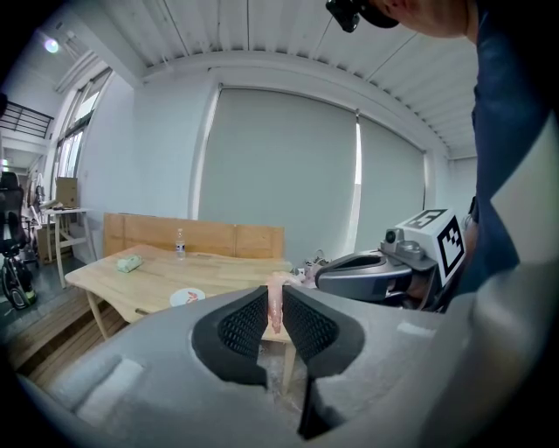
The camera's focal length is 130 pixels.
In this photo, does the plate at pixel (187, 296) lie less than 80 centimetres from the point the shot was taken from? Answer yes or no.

yes

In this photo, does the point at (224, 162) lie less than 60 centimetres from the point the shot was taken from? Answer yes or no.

no

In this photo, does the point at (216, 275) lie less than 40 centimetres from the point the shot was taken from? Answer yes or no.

no

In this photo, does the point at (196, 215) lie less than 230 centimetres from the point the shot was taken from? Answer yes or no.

yes

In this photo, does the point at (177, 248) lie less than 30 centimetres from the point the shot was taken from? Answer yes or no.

no

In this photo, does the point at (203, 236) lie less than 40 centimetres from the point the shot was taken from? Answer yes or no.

no

